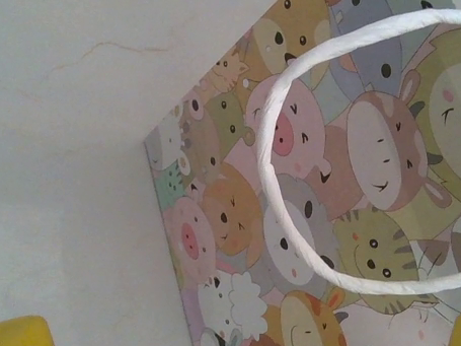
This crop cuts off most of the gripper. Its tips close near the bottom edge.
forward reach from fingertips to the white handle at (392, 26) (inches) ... 2.1
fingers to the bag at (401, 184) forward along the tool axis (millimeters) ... 89
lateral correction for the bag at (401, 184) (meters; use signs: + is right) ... +0.067
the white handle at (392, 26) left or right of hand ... right
